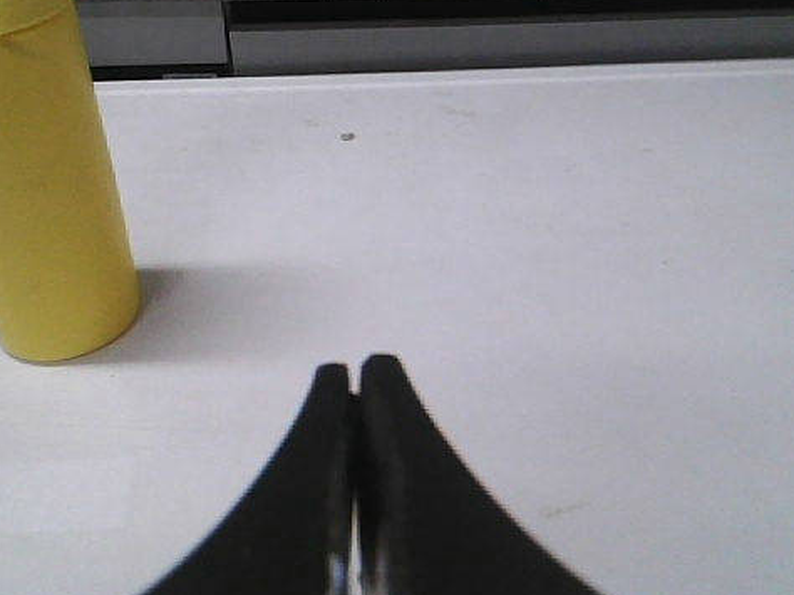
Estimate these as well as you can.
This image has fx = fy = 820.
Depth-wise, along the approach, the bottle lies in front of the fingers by 18 cm.
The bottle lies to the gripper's left.
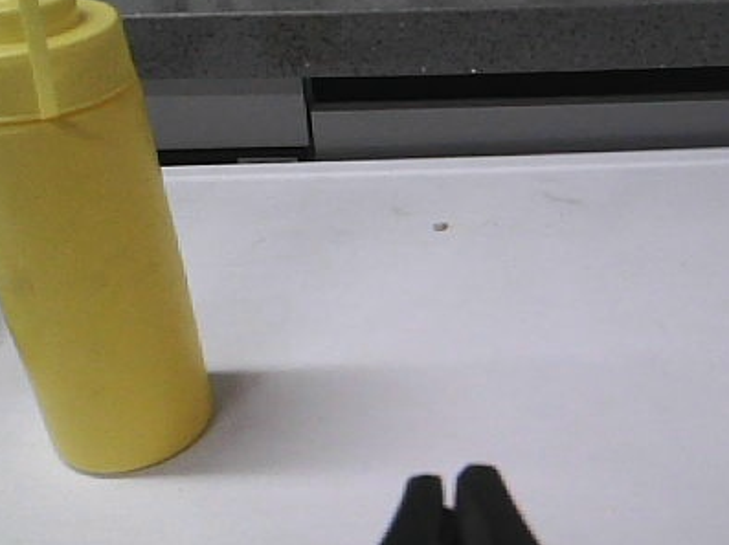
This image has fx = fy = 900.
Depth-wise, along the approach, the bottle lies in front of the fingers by 18 cm.
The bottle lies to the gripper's left.
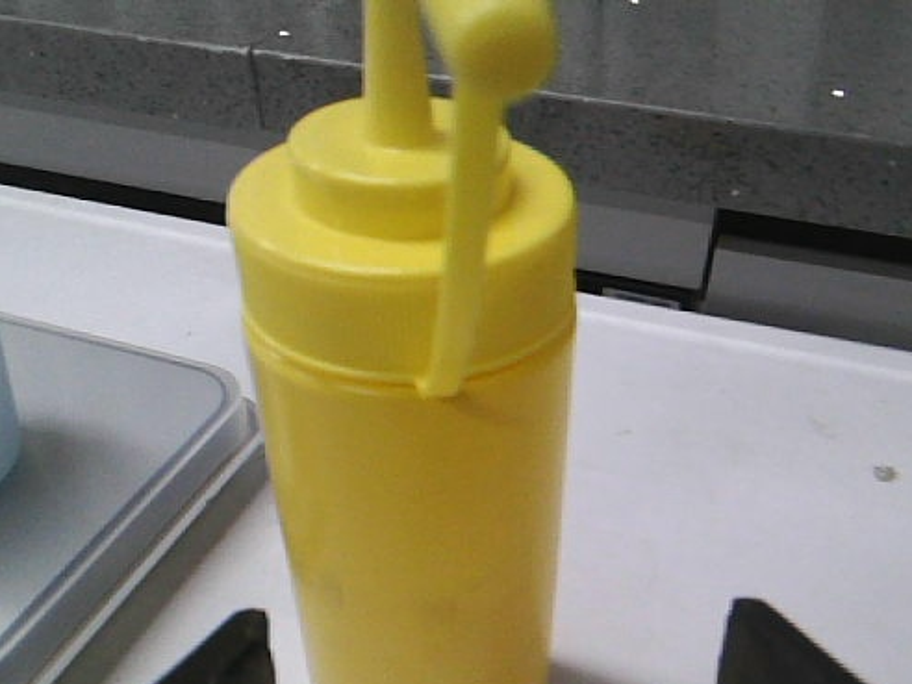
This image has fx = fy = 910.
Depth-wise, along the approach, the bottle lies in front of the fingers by 5 cm.
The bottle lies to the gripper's left.
